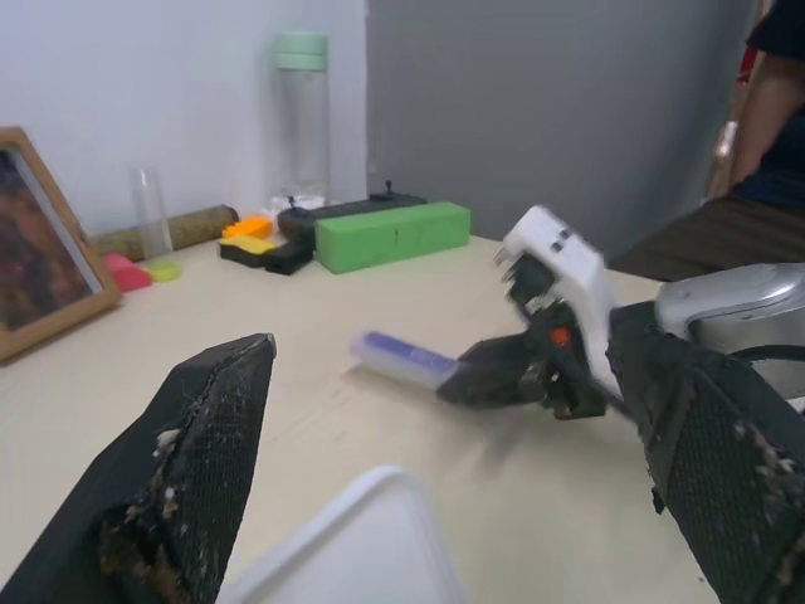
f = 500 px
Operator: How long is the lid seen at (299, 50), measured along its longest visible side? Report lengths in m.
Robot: approx. 0.072 meters
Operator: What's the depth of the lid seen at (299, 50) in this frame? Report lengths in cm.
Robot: approx. 66.3 centimeters
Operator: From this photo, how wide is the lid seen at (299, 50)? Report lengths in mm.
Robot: approx. 47 millimeters
